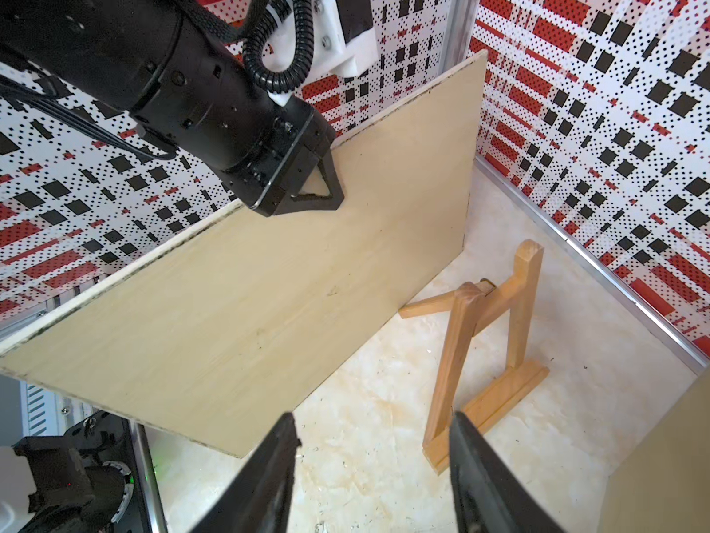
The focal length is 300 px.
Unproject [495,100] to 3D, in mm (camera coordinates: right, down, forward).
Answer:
(277, -303, 567)

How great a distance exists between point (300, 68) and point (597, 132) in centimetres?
50.5

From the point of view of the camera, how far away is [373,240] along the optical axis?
337 mm

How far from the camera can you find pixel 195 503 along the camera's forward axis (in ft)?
1.245

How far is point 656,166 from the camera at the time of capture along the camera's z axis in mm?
400

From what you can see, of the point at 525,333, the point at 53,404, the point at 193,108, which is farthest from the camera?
the point at 53,404

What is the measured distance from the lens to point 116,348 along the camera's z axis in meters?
0.211

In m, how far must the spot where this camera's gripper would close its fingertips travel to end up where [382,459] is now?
0.349

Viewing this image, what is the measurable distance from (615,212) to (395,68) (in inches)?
17.79

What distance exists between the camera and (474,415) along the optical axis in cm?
37.0

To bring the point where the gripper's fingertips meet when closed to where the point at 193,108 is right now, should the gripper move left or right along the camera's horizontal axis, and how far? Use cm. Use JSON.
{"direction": "left", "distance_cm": 8.3}

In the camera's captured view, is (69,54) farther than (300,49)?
No

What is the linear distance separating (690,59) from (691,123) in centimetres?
7.0

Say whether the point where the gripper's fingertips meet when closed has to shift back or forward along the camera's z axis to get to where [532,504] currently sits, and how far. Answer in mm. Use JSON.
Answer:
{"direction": "back", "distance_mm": 35}

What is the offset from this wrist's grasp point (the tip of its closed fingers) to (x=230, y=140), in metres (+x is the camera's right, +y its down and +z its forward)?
(-0.073, -0.115, 0.072)

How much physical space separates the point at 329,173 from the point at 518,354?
1.031 ft

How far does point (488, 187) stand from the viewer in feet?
1.961

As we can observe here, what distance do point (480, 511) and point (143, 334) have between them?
0.231m

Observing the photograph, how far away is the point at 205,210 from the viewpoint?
1.814 feet

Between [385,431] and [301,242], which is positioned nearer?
[301,242]

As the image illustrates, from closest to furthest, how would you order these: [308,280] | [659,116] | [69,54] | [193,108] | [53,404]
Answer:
[69,54], [193,108], [308,280], [659,116], [53,404]

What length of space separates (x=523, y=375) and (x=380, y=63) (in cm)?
52.4

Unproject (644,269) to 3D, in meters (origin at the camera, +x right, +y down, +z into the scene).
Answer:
(0.494, 0.005, 0.484)

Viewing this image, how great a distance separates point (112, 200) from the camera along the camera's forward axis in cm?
45.7

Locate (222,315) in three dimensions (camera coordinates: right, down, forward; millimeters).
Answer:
(-109, 38, 253)

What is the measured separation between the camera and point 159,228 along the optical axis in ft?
1.744

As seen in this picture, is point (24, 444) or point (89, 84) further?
point (24, 444)
